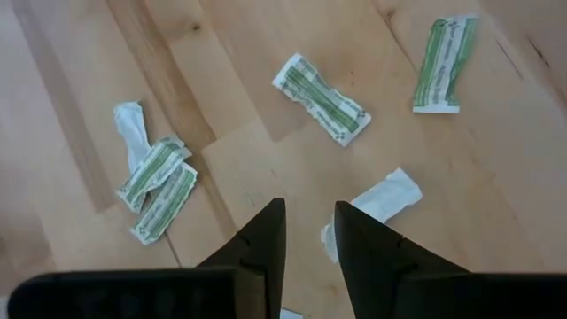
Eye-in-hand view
In photo terms, if a rope tied to the small white packet at pixel (x=394, y=194) is pulled leftwards, does the small white packet at pixel (x=394, y=194) move toward the centre or away from the centre? Toward the centre
Scanning sideways across the image, starting from which edge, left or right, would the small white packet at pixel (x=394, y=194) turn up sooner? Right
